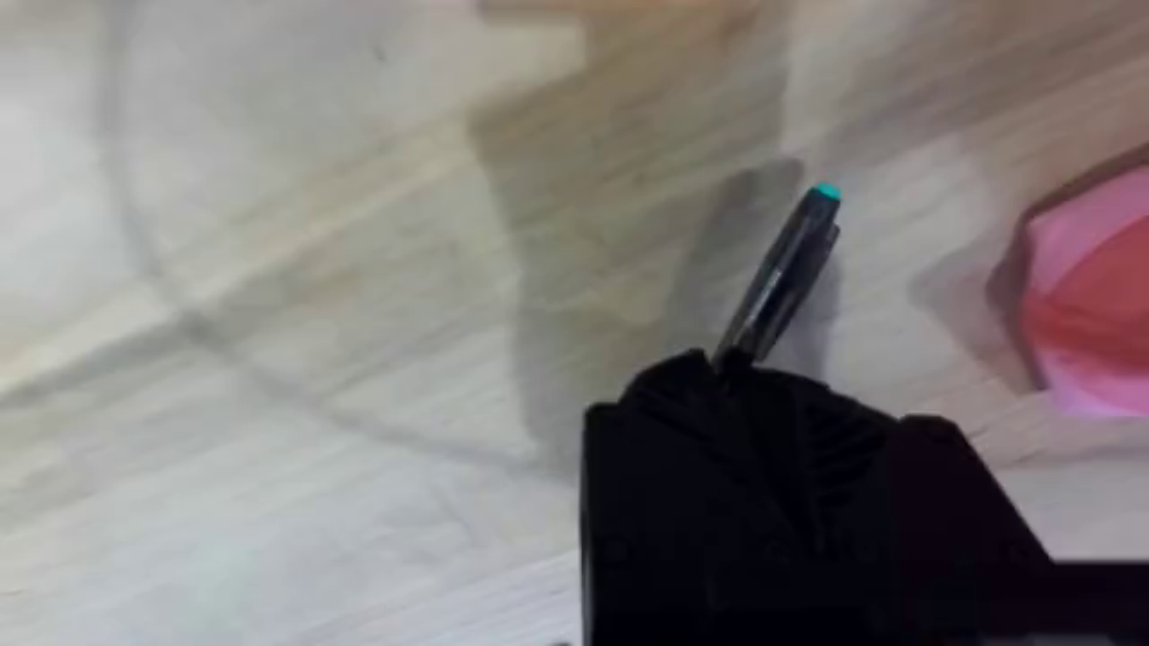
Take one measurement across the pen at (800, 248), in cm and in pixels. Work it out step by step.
Real size ≈ 5.2 cm
Endpoints: (746, 351), (834, 187)
Apparent size = √((834 − 746)² + (351 − 187)²) = 186 px
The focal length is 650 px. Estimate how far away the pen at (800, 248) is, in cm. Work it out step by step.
Distance from the camera = focal length × real size ÷ apparent size = 650 × 5.2 ÷ 186 = 18.2 cm
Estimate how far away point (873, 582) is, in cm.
10.8
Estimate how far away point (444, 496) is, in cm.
25.4
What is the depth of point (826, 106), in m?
0.197
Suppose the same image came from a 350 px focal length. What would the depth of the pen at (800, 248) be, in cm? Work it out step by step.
Distance from the camera = focal length × real size ÷ apparent size = 350 × 5.2 ÷ 186 = 9.8 cm
